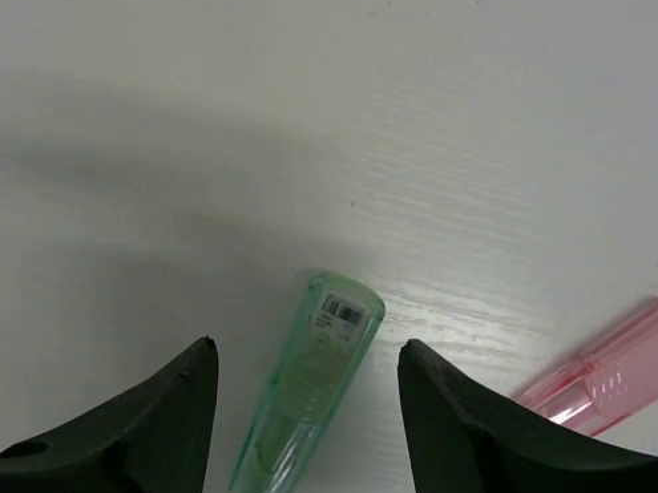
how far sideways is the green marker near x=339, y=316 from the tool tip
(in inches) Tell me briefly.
Estimate: 0.4 in to the right.
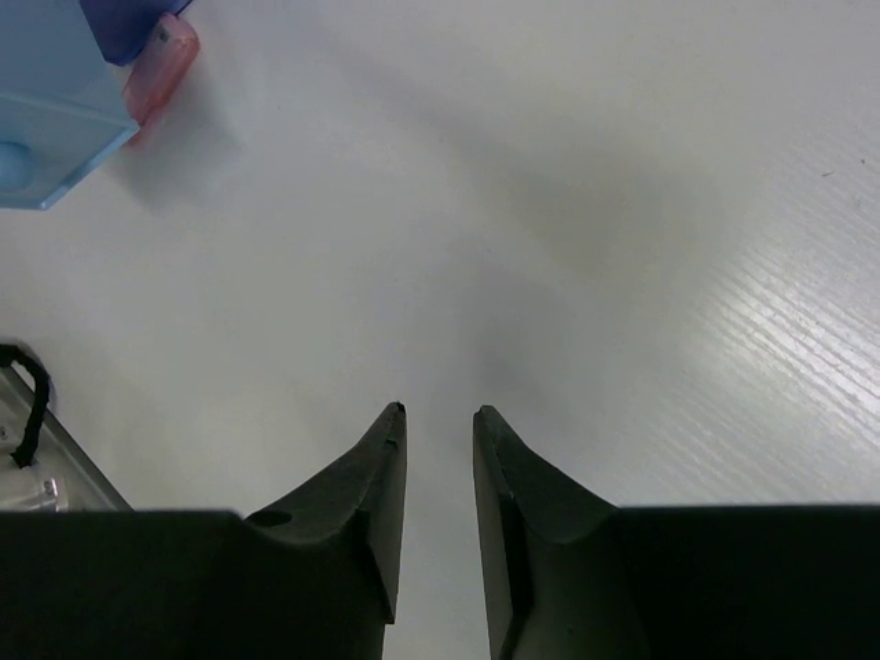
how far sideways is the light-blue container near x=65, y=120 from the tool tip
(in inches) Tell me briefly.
Estimate: 5.6 in to the left.
